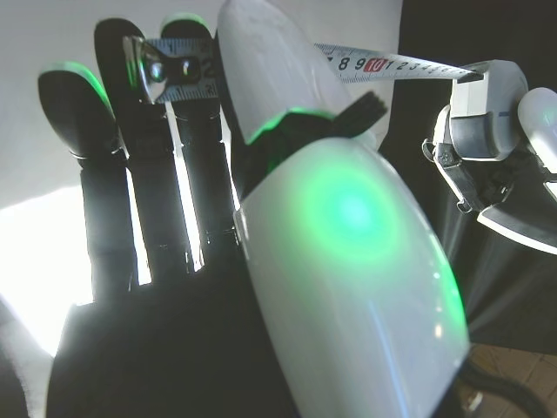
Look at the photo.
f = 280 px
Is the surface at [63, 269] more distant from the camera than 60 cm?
no
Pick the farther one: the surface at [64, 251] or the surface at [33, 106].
the surface at [64, 251]
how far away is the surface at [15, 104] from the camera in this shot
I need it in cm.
23.6 cm
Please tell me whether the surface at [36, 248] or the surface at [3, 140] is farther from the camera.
the surface at [36, 248]
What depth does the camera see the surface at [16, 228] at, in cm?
28.2 cm
